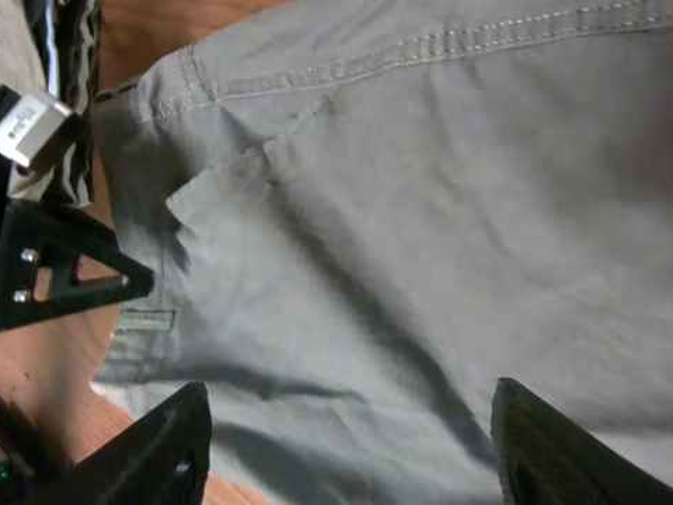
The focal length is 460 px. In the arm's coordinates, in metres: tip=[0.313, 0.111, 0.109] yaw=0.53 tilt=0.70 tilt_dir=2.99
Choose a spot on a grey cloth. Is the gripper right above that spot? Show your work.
Grey cloth: at (456, 194)
Where the gripper would land: (501, 331)
Gap right in the image: about -0.019 m
Gap up in the image: about 0.059 m
Image right, in the arm's axes = (cos(yaw), sin(yaw)) = (cos(0.53), sin(0.53)) = (0.863, 0.506)
Image up, in the arm's axes = (-sin(yaw), cos(yaw)) = (-0.506, 0.863)
Move = gap right * image right + gap up * image up = -0.019 * (0.863, 0.506) + 0.059 * (-0.506, 0.863) = (-0.046, 0.041) m
Target = tip + move = (0.313, 0.111) + (-0.046, 0.041) = (0.267, 0.152) m
Length of the move = sqrt((-0.046)^2 + 0.041^2) = 0.062 m
Lined up (within 0.02 m)? 0.062 >= 0.02, so no
